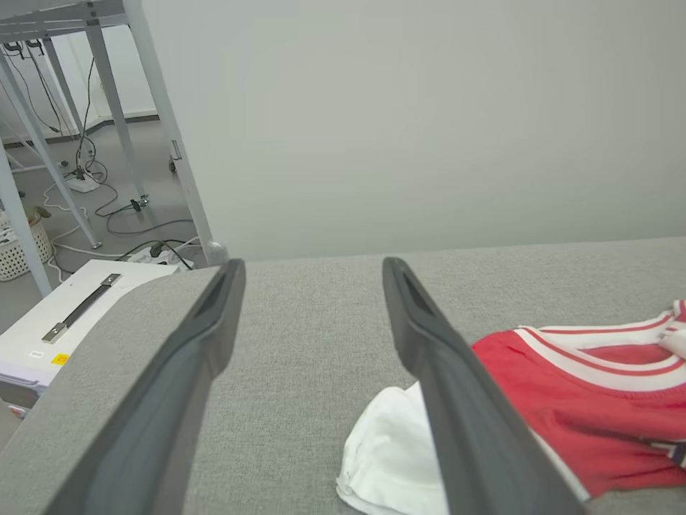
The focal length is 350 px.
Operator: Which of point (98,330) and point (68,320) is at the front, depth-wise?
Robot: point (98,330)
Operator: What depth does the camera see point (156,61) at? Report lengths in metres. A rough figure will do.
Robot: 0.49 m
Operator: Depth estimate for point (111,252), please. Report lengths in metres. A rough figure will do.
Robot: 1.11 m
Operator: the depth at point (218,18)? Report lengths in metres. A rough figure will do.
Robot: 0.46 m
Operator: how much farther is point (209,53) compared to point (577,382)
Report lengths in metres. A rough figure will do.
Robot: 0.22 m
